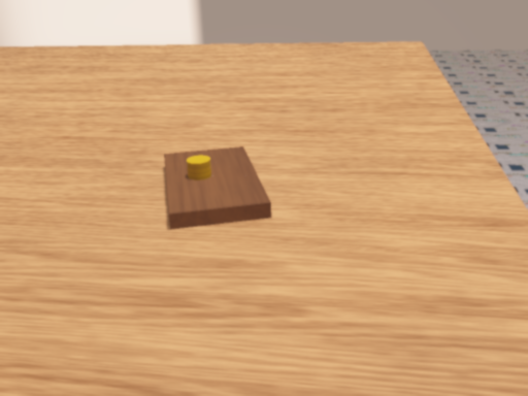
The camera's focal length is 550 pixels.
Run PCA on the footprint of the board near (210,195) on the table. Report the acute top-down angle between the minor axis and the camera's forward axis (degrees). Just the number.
79

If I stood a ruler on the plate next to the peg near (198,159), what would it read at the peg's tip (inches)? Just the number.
0.4

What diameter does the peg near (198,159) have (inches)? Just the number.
0.5

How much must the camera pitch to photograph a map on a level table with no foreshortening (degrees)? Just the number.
66

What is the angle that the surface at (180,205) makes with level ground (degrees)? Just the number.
0

